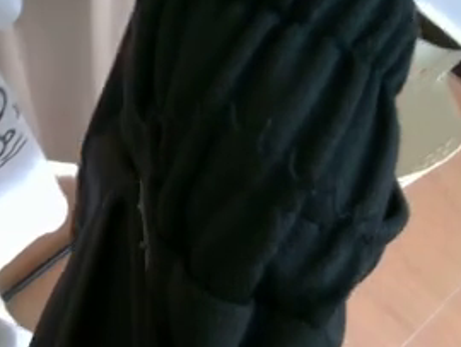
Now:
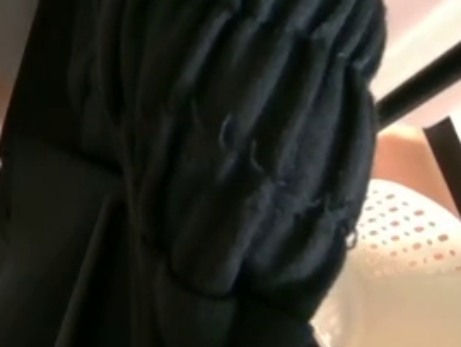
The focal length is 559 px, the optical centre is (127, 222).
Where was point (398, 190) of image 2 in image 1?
hidden
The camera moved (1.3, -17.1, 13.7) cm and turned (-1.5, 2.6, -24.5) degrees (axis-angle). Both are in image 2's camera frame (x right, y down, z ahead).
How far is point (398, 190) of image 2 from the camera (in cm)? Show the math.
In image 1: hidden, so can't triangulate
Depth ≈ 112.0 cm
